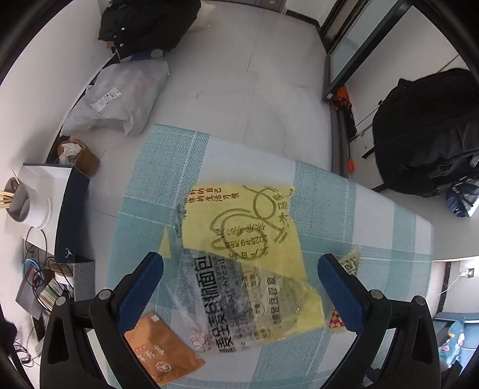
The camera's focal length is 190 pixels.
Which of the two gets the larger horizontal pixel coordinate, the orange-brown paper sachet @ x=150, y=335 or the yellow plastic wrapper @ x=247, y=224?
the yellow plastic wrapper
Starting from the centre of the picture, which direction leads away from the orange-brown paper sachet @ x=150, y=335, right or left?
right
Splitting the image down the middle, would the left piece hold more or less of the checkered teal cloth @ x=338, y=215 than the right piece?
less
